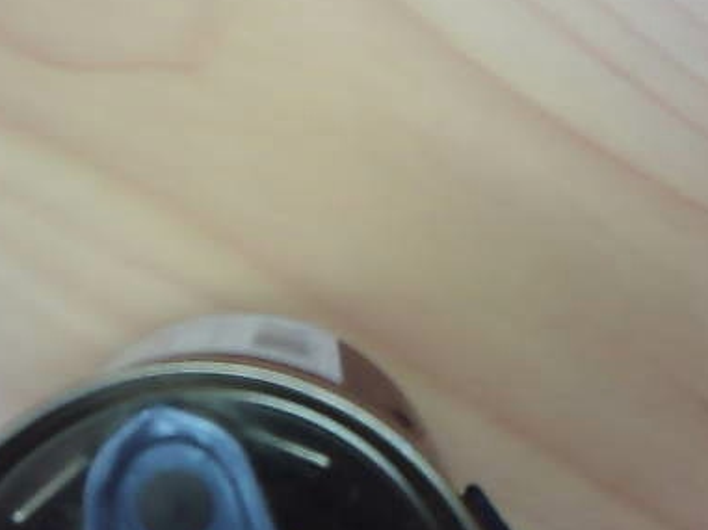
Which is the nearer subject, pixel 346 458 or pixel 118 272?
pixel 346 458

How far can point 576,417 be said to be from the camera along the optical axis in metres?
0.122

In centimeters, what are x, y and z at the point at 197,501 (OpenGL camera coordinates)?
(-1.4, -2.0, -7.5)

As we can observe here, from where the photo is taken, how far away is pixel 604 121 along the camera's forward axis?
0.115 metres

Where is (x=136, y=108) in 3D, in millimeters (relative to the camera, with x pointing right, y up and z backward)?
(-30, 21, -113)

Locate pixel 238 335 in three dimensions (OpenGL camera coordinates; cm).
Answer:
(-1.5, -0.9, -10.9)

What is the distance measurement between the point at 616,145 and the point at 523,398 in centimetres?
3.7

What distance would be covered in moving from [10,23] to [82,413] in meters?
0.061

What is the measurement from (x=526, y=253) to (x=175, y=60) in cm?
5.5

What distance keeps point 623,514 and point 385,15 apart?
0.077 metres

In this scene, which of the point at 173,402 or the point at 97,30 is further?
the point at 97,30

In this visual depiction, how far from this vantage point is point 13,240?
0.115 metres

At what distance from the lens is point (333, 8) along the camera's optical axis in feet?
0.366

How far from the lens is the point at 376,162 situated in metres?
0.115

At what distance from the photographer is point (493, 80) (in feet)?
0.374

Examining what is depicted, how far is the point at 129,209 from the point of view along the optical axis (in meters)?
0.115

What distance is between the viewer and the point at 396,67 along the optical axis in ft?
0.371

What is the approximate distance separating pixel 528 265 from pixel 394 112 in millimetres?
28

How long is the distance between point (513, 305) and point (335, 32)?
0.045m

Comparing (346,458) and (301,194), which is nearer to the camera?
(346,458)

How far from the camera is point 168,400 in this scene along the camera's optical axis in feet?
0.253
